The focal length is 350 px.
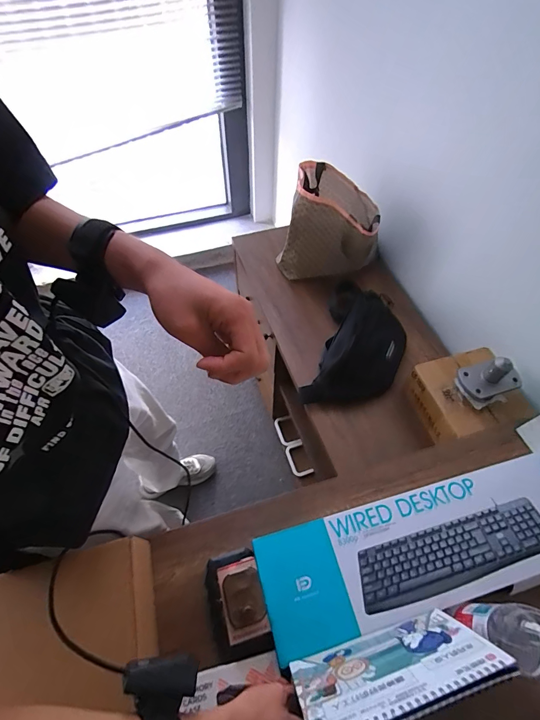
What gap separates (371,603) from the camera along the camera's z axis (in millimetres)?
476

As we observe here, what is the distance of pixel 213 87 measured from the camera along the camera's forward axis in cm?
151.2

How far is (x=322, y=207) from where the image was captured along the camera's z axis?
830 millimetres

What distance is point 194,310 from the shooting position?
0.902 feet

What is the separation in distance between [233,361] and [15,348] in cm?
16.3

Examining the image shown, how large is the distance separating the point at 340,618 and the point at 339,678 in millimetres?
80

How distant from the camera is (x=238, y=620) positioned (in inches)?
17.72

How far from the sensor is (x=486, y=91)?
467 millimetres

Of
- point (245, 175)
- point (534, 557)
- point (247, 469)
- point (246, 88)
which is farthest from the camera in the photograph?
point (245, 175)

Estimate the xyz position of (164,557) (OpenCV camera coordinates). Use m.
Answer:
(-0.165, 0.309, 0.545)

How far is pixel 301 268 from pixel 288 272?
0.04 m

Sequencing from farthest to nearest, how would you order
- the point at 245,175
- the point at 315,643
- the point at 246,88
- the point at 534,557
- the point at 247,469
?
the point at 245,175
the point at 246,88
the point at 247,469
the point at 534,557
the point at 315,643

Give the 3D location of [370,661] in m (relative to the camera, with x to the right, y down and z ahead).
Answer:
(0.116, 0.346, 0.400)

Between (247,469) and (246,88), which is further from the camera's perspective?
(246,88)

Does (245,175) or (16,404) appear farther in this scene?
(245,175)

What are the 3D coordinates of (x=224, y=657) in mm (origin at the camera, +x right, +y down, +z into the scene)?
(-60, 397, 466)

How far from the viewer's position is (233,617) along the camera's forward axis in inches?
17.81

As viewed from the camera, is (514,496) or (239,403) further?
(239,403)

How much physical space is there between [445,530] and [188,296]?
0.51 m

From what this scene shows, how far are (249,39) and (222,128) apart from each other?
13.37 inches

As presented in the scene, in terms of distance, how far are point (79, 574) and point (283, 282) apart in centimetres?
81.3

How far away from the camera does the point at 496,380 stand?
0.68 metres

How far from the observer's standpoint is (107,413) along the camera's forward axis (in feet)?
1.65
